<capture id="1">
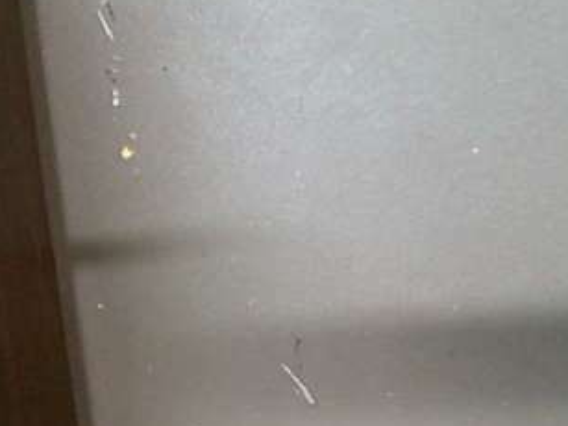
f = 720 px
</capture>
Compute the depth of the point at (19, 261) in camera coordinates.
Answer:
22.0 cm
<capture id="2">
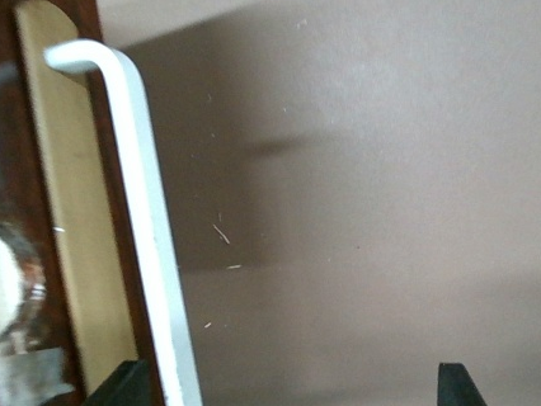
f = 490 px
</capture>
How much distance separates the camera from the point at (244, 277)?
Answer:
34.4 cm
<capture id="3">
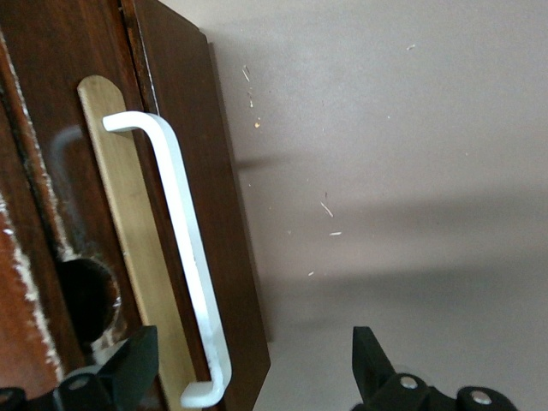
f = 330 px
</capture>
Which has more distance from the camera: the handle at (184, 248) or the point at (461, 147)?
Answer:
the point at (461, 147)
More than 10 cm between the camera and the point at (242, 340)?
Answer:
yes
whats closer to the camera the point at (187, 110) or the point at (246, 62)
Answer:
the point at (187, 110)
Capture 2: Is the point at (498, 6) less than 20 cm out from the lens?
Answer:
no
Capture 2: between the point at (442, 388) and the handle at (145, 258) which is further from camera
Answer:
the handle at (145, 258)
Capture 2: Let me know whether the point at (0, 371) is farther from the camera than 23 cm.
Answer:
no
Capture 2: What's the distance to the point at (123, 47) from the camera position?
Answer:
36.8 cm
